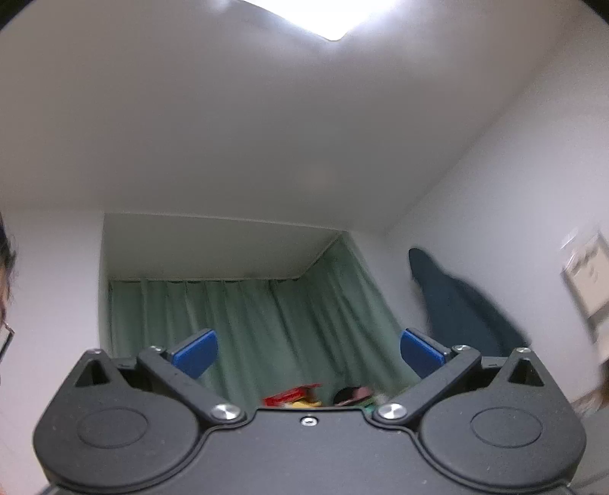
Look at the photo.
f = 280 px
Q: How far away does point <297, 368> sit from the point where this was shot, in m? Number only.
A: 1.77
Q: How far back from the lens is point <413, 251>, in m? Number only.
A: 1.83
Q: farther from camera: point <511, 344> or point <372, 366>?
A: point <372, 366>
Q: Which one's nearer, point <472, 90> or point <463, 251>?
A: point <472, 90>
